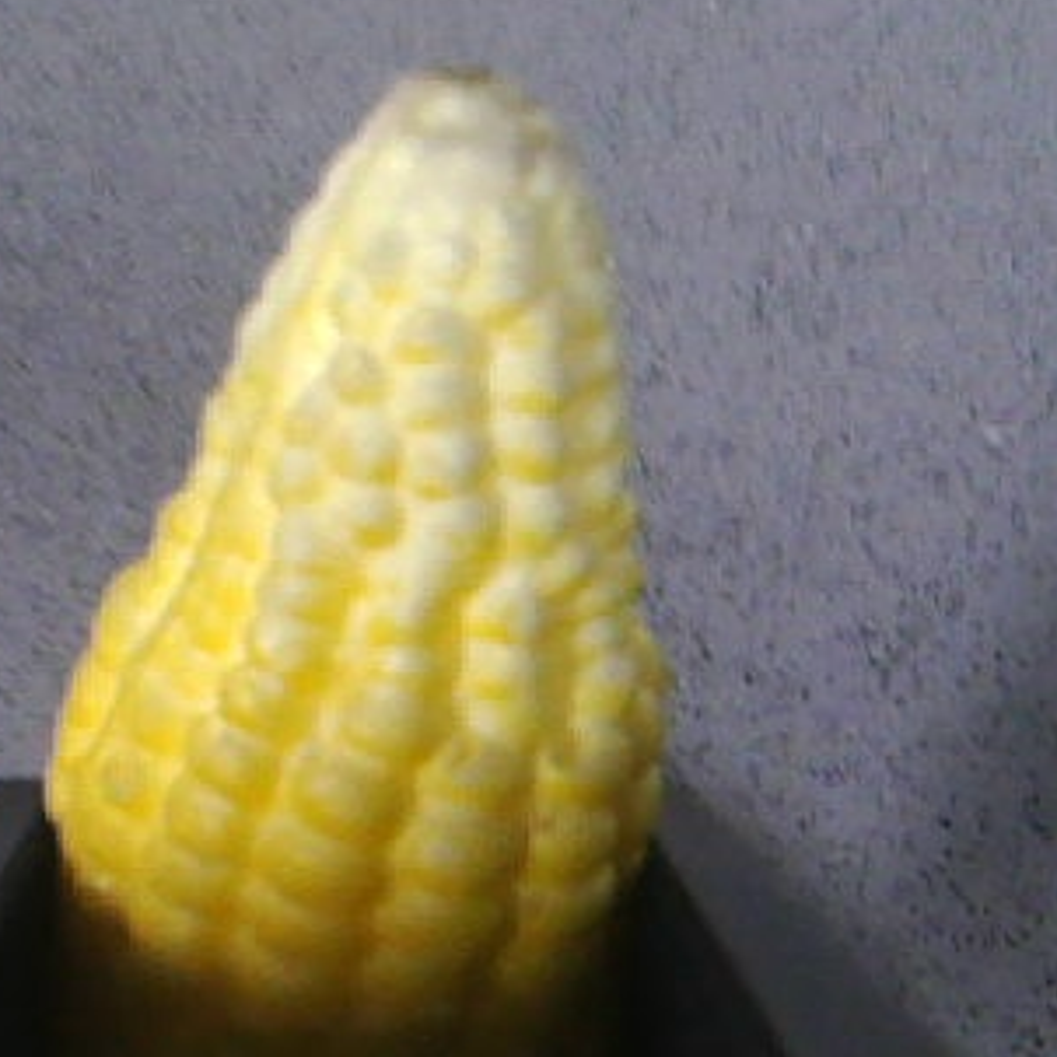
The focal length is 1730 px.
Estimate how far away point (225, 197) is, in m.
0.501
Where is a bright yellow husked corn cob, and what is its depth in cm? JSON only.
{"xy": [358, 750], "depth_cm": 9.8}
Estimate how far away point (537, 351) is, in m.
0.097
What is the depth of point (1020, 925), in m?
0.372
